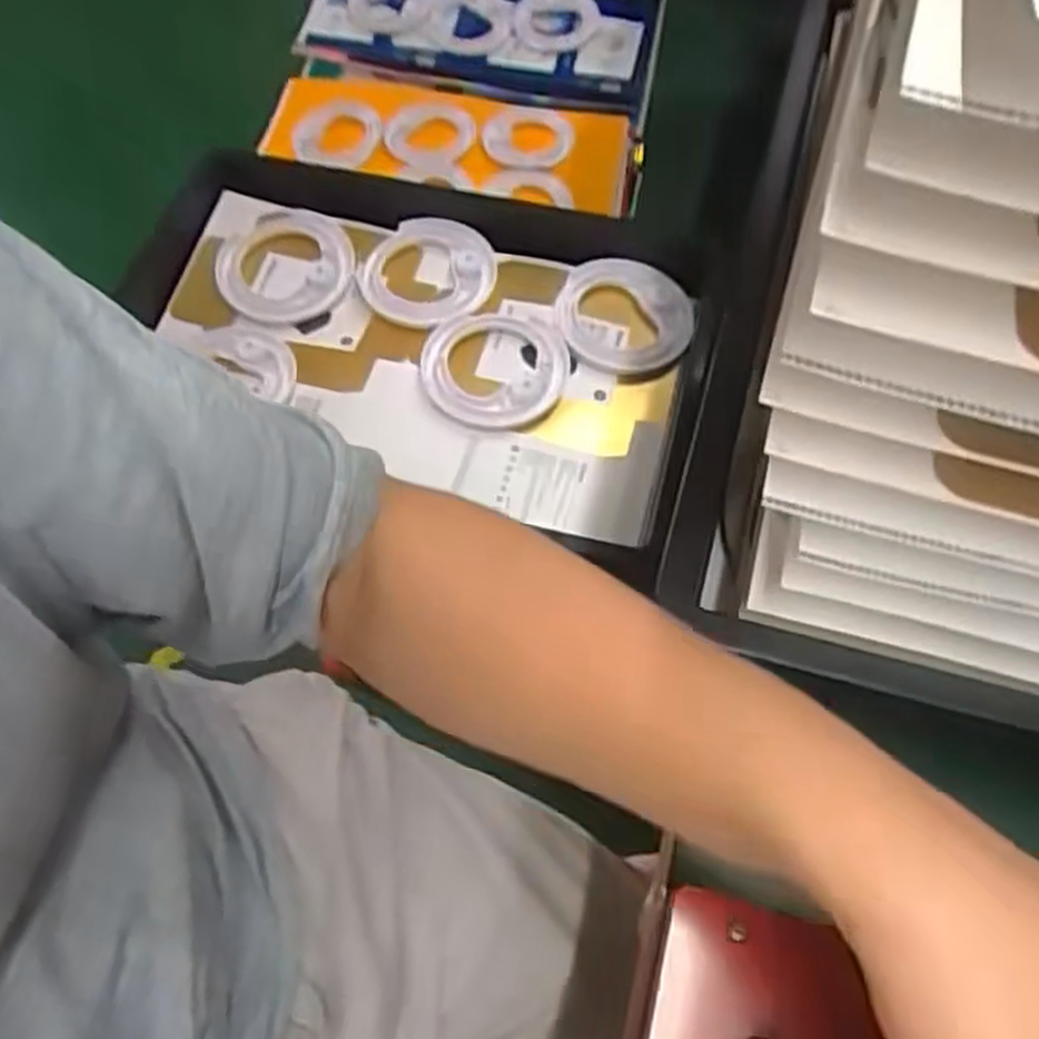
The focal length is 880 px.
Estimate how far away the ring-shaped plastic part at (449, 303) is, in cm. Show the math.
Endpoints: (358, 276), (496, 276)
Actual size ≈ 13.8 cm
Size in the image = 496 - 358 = 138 px
Distance from the camera = focal length * actual size / size in the image = 880 * 13.8 / 138 = 88.0 cm
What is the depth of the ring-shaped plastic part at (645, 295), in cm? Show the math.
Endpoints: (554, 317), (694, 317)
Actual size ≈ 13.8 cm
Size in the image = 694 - 554 = 140 px
Distance from the camera = focal length * actual size / size in the image = 880 * 13.8 / 140 = 86.7 cm
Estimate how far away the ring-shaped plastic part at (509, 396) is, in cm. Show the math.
Endpoints: (419, 372), (569, 372)
Actual size ≈ 14.0 cm
Size in the image = 569 - 419 = 150 px
Distance from the camera = focal length * actual size / size in the image = 880 * 14.0 / 150 = 82.1 cm
